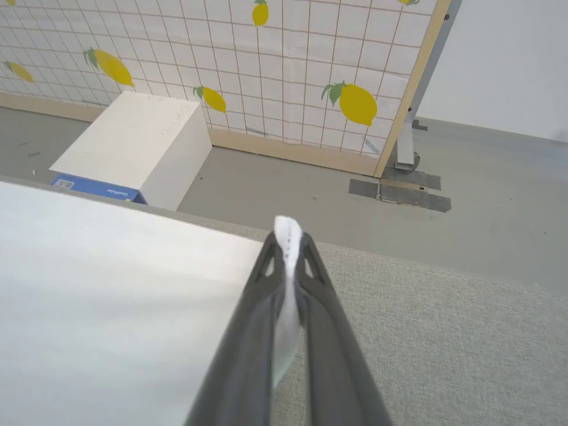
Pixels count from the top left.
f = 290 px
Operator: What's the straight distance from the white box located at x=132, y=141 over to the grey floor located at x=520, y=195, in cm? Number only.
Robot: 92.8
Operator: How much deeper does the grey floor located at x=520, y=195 sit in the image than the point at x=163, y=44, in cm? Number only.
Robot: 11.0
Operator: Now determine: the point at x=468, y=132 or the white box located at x=132, y=141, which is farther from the camera?
Robot: point at x=468, y=132
Operator: Which is the far one, the point at x=366, y=270 or the point at x=518, y=33?
Robot: point at x=518, y=33
Operator: Work out how far the point at x=136, y=144 is from the camera's viewpoint. Report lengths in cm. Number only.
Robot: 63.1
Operator: Estimate depth: the point at x=272, y=25. Report lengths in cm. Number only.
Robot: 52.3
Operator: Find the distance between the point at x=554, y=176 and the camera. Report lengths in cm. Number only.
Robot: 75.5
Operator: Let me check the distance from the point at x=554, y=176 to the point at x=272, y=25. Report lengths in cm. Number only.
Robot: 80.0
